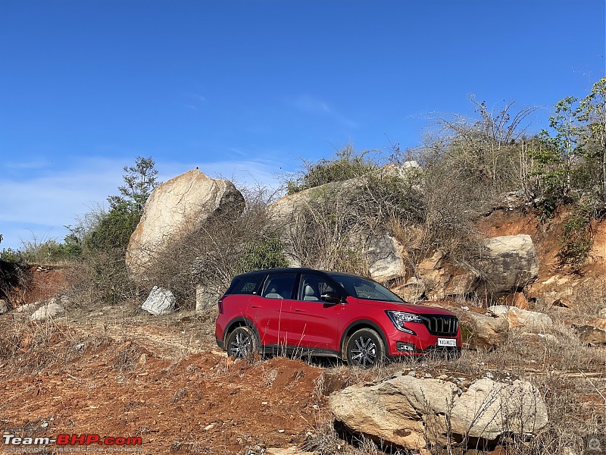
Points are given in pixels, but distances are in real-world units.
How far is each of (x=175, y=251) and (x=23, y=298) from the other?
36.3 feet

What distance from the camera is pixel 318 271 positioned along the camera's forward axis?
9383 mm

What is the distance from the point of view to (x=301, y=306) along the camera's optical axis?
913 cm

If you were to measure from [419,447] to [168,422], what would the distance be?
2.76 metres

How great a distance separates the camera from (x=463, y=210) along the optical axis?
58.5 feet

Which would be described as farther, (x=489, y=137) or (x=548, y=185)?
(x=489, y=137)

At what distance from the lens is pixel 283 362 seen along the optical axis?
7957mm

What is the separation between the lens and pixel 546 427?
15.6 feet

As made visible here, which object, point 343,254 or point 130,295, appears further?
point 130,295

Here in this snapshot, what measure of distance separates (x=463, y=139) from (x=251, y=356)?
2002 centimetres

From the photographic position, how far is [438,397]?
4.89 m

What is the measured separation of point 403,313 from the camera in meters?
8.31

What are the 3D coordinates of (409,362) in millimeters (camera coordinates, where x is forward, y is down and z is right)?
(7930, 1901, 1496)

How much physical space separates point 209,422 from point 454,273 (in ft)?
38.2

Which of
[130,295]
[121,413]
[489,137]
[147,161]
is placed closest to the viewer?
[121,413]

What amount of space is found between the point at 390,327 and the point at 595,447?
3.77m

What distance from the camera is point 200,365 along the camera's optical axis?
337 inches

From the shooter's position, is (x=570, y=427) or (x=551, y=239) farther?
(x=551, y=239)

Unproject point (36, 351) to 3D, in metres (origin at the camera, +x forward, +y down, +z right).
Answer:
(10.38, 2.28, -4.90)

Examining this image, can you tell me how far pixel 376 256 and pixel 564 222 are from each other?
780 cm

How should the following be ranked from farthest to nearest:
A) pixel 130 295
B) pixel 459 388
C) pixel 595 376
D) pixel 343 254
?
pixel 130 295
pixel 343 254
pixel 595 376
pixel 459 388

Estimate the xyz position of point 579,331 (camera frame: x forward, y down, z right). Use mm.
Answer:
(12258, 2264, 6017)

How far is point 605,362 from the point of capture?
921 centimetres
